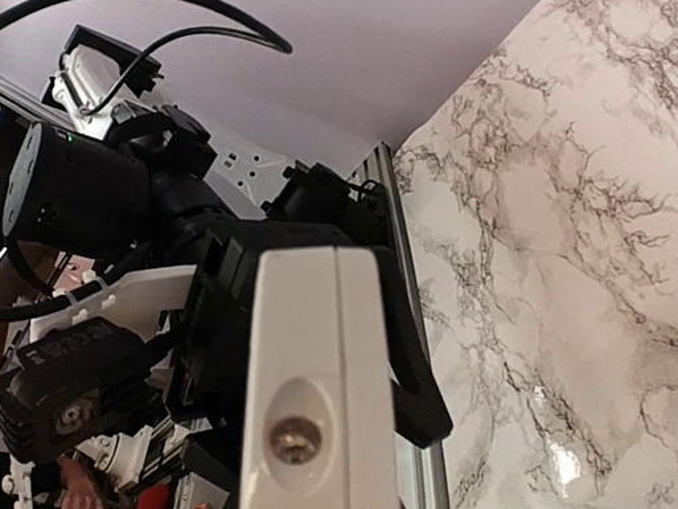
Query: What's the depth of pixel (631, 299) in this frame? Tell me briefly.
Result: Pixel (631, 299) is at a depth of 258 millimeters.
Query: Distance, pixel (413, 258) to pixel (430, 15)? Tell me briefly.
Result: The actual distance between pixel (413, 258) and pixel (430, 15) is close to 356 millimeters.
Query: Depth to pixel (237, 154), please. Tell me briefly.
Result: From the viewpoint of this photo, pixel (237, 154) is 490 millimeters away.
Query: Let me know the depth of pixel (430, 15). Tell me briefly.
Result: Pixel (430, 15) appears at a camera distance of 581 millimeters.
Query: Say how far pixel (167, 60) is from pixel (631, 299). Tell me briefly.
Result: The 3D distance between pixel (167, 60) and pixel (631, 299) comes to 674 millimeters.
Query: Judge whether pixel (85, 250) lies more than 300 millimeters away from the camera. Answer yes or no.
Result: no
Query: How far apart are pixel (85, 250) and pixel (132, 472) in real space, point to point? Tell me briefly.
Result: The estimated distance from pixel (132, 472) to pixel (85, 250) is 902 millimeters.
